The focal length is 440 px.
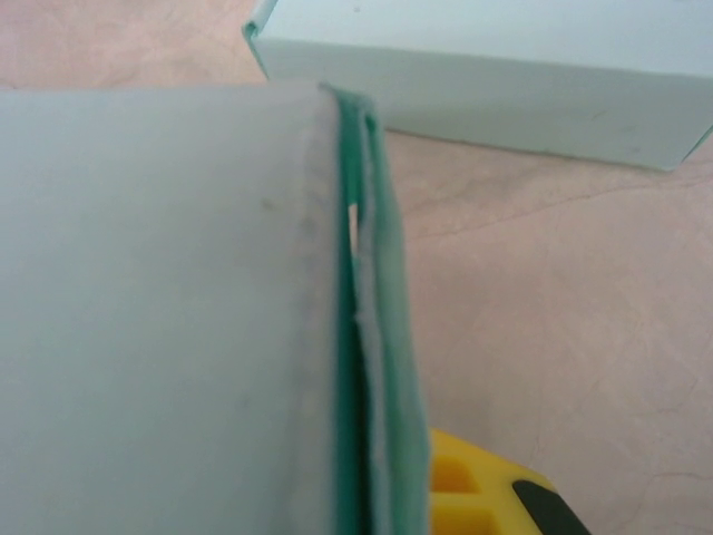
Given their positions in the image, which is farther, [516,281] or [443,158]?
[443,158]

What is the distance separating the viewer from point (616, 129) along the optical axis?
0.452 feet

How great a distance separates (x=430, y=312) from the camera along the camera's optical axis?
0.483 feet

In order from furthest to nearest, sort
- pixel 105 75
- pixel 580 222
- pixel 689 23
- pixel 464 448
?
pixel 105 75, pixel 580 222, pixel 689 23, pixel 464 448

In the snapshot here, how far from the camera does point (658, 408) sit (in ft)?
0.410

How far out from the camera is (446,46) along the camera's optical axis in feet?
0.438

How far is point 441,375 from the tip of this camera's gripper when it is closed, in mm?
54

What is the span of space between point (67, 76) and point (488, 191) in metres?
0.221

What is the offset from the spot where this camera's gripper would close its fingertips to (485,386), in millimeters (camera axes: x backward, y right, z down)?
(-43, 40, 1)

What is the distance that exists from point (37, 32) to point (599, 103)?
287mm

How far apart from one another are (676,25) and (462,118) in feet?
0.206

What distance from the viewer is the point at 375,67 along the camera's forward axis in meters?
0.147

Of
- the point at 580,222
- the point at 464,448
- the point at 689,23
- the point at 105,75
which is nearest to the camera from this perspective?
the point at 464,448

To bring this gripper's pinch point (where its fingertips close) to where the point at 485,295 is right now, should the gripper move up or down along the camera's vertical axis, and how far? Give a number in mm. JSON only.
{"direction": "up", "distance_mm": 26}

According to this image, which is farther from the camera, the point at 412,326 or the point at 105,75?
the point at 105,75

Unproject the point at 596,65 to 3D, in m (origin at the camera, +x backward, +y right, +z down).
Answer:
(-0.120, 0.068, -0.057)

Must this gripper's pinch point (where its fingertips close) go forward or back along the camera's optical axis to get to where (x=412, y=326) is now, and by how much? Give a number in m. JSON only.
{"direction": "forward", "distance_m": 0.054}

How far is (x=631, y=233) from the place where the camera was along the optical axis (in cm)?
14.4

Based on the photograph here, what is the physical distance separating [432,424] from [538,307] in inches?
1.99

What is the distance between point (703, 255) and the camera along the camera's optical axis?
0.137 metres

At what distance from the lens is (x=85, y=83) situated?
0.725ft

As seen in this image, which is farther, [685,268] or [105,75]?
[105,75]

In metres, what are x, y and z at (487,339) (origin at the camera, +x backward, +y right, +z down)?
(-0.141, 0.044, 0.023)

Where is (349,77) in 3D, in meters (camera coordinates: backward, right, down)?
(-0.156, -0.001, -0.068)

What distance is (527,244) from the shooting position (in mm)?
149

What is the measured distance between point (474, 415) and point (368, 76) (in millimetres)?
118

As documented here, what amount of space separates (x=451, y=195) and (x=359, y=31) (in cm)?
6.4
